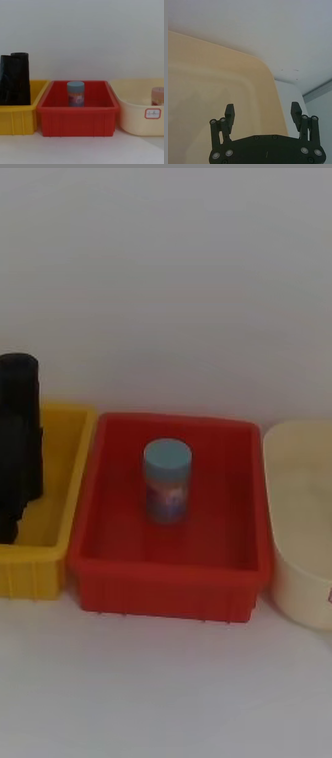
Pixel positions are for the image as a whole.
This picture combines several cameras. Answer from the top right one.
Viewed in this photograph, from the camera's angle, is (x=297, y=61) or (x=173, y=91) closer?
(x=173, y=91)

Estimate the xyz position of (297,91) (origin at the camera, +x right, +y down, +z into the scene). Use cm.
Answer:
(17.5, 3.3, 48.7)

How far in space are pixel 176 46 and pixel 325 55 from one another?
0.342 meters

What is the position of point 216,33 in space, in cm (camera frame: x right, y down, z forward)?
(-6.3, -9.3, 26.0)

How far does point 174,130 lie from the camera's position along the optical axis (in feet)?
0.686

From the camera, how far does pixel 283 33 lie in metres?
0.266

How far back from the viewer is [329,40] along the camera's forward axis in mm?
295

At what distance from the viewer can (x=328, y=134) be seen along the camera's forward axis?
436 millimetres

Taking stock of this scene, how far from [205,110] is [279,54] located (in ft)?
0.683

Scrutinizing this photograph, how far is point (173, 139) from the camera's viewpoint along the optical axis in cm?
20.3

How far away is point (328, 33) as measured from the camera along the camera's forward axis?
27.9cm

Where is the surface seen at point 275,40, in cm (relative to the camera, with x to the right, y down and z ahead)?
(5.5, -8.8, 28.3)

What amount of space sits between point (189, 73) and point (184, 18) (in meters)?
0.097

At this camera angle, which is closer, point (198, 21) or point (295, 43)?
point (198, 21)

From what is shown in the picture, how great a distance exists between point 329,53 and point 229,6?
272 mm

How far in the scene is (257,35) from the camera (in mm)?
267

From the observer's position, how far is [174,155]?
0.642 ft

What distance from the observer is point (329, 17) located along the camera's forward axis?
0.251m

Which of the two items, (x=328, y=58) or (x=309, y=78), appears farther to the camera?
(x=309, y=78)

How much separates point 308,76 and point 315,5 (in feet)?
0.851

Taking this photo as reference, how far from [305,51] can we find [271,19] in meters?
0.135

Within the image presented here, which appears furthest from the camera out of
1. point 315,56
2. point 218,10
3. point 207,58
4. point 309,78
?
point 309,78

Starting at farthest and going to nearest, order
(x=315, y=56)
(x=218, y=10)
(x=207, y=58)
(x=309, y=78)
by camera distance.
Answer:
1. (x=309, y=78)
2. (x=315, y=56)
3. (x=207, y=58)
4. (x=218, y=10)
